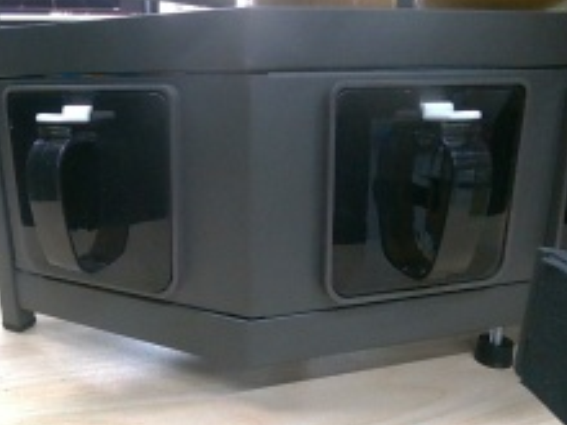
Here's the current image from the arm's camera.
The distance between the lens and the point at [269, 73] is 7.4 in.
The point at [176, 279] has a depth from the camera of 8.3 in.
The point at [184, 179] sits 8.0 in from the camera.
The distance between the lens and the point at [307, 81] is 7.7 in.
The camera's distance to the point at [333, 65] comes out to 7.8 in.
